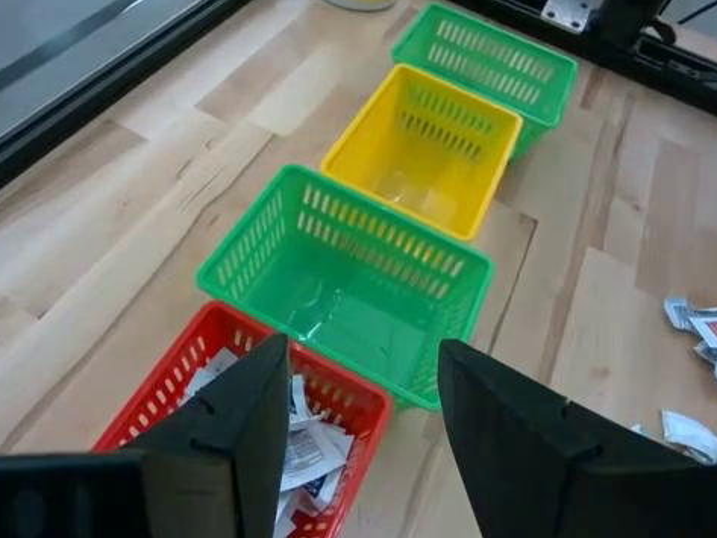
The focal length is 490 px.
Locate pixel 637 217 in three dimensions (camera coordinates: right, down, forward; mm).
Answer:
(248, -46, 454)

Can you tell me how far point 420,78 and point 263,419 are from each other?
0.389 m

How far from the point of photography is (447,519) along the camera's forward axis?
0.923 feet

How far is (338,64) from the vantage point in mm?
491

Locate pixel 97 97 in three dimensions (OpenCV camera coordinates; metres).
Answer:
(-0.210, -0.138, 0.381)

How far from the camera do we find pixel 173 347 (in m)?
0.243

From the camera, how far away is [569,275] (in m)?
0.400

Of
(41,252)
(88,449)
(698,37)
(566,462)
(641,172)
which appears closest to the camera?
(566,462)

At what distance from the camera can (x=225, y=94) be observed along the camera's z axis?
435 mm

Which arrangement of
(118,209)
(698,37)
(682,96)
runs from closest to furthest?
(118,209) < (682,96) < (698,37)

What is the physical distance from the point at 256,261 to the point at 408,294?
11.0cm

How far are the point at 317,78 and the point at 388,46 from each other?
104mm

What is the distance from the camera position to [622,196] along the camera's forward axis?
46.5 cm

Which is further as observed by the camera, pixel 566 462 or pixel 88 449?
pixel 88 449

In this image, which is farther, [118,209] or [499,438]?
[118,209]

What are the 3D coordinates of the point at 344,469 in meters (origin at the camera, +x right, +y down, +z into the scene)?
(-0.007, 0.100, 0.245)

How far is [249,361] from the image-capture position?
0.291 ft

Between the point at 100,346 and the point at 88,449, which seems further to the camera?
the point at 100,346

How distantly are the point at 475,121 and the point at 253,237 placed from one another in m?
0.223

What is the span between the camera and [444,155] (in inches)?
17.46

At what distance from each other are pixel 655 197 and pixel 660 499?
1.643 feet

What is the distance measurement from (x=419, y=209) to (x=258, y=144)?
0.475 ft

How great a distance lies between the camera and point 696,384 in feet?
1.207
